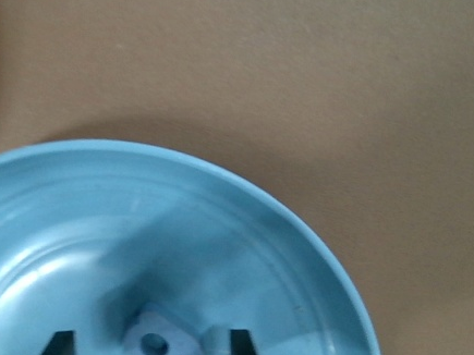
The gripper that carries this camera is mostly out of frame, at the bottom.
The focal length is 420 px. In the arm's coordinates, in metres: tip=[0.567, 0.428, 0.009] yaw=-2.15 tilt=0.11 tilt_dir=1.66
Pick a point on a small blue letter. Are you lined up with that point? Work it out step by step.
Small blue letter: pixel (160, 346)
Where the gripper would land: (151, 348)
Gap right in the picture ≈ 0.004 m
Gap up in the picture ≈ -0.001 m
Picture right, in the arm's axes = (cos(yaw), sin(yaw)) = (cos(-2.15), sin(-2.15)) = (-0.547, -0.837)
Picture up, in the arm's axes = (-sin(yaw), cos(yaw)) = (0.837, -0.547)
Move = gap right × picture right + gap up × picture up = 0.004 × (-0.547, -0.837) + (-0.001) × (0.837, -0.547) = (-0.003, -0.003) m
New position = tip + move = (0.567, 0.428) + (-0.003, -0.003) = (0.564, 0.425) m
Length of the move = √((-0.003)² + (-0.003)²) = 0.004 m
Lined up (within 0.02 m)? 0.004 < 0.02, so yes
